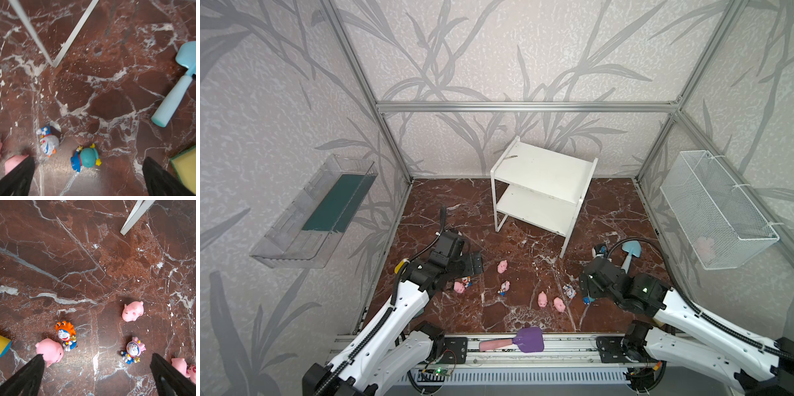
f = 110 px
Is the gap between the fingertips and the teal-hatted figurine at (88, 157) smaller than 20 centimetres? True or false?

true

